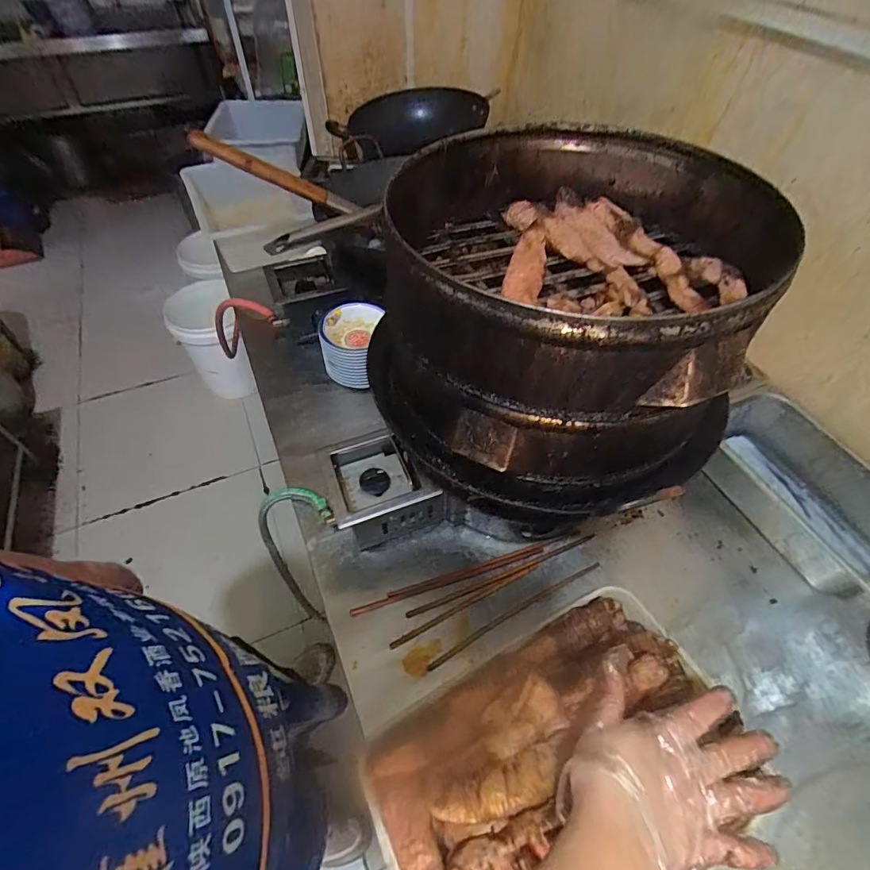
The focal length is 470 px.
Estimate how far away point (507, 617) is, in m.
0.649
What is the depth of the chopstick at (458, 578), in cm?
68.1
